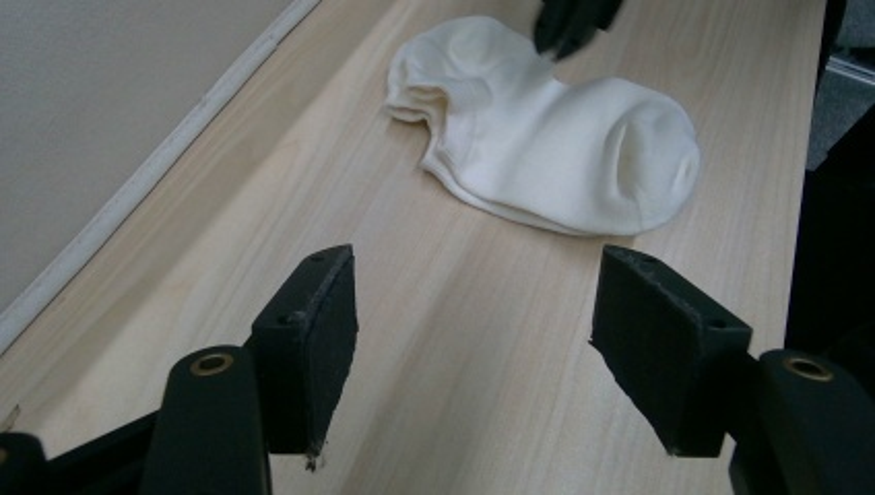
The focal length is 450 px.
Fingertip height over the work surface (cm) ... 7.6
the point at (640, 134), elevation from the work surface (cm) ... 2.5
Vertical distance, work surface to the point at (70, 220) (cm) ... 1.8
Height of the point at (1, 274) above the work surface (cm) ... 2.2
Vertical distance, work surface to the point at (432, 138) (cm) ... 0.0
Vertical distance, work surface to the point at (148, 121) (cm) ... 2.3
